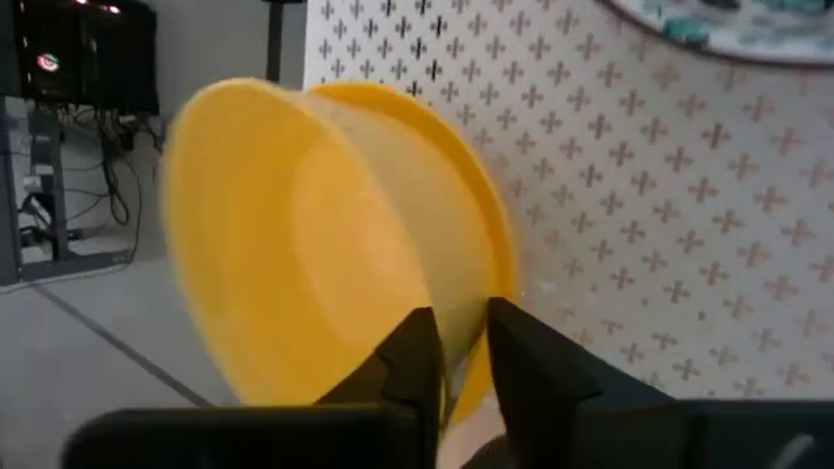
Q: Is the yellow bowl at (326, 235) on the gripper's line, within 2 centimeters?
Options: Yes | No
A: No
Q: how far do the fingers have to go forward to get to the yellow bowl
Options: 12.1 centimeters | 5.7 centimeters | 55.1 centimeters | 25.8 centimeters
A: 5.7 centimeters
